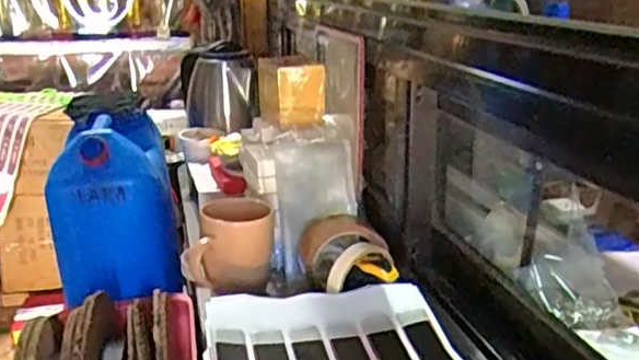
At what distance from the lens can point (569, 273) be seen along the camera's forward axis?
68.3 cm

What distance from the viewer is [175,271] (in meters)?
1.070

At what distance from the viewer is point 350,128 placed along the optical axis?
80.7 centimetres

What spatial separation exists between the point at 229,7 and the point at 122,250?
3.159 feet

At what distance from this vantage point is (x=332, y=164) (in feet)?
2.614

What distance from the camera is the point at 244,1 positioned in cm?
170.0

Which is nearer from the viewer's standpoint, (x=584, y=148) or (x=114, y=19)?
(x=584, y=148)

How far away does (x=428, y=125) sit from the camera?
0.676 m

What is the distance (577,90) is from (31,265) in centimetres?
199.5

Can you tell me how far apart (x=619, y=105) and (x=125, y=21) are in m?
1.882

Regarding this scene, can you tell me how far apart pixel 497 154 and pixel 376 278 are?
19.4cm

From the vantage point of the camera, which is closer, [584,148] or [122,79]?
[584,148]

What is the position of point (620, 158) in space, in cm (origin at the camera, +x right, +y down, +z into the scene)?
(41.3, -3.0, 91.4)

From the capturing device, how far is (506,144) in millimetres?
726

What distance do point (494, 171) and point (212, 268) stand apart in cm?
32.5

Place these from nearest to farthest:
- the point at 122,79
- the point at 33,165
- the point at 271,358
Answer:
the point at 271,358 < the point at 33,165 < the point at 122,79

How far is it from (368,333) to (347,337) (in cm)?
2.0

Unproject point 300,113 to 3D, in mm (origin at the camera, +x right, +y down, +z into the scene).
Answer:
(-24, -82, 808)

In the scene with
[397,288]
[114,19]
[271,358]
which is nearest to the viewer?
[271,358]

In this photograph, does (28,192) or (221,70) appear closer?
(221,70)

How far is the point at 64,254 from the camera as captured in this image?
3.302 feet

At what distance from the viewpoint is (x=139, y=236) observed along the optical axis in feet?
3.350

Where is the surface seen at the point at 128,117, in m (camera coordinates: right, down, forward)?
(-0.316, -0.103, 1.079)
